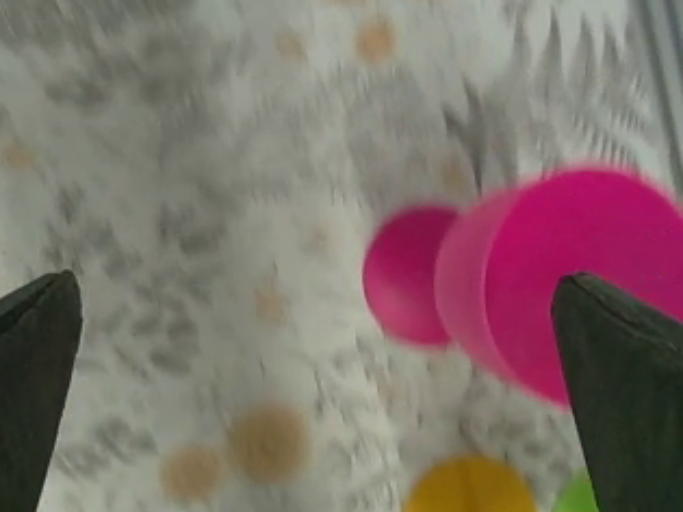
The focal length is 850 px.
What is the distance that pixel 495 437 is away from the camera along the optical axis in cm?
45.4

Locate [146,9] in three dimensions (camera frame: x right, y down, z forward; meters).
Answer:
(-0.097, -0.122, 0.411)

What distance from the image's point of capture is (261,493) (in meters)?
0.426

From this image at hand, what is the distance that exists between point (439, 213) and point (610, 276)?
161mm

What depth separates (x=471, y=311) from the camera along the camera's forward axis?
286 mm

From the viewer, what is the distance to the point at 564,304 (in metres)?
0.148

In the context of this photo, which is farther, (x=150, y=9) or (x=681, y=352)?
(x=150, y=9)

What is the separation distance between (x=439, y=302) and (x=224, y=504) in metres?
0.174

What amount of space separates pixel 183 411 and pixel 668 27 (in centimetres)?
34.3

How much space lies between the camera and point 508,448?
0.455 meters

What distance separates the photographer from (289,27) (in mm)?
428

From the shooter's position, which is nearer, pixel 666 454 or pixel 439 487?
pixel 666 454

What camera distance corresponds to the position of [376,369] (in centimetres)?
43.9

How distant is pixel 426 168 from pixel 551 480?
0.583 ft

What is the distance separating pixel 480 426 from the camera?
17.79 inches

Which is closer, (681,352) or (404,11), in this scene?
(681,352)

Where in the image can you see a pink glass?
[608,226]

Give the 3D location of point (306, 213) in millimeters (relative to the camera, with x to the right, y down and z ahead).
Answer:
(-18, -22, 430)
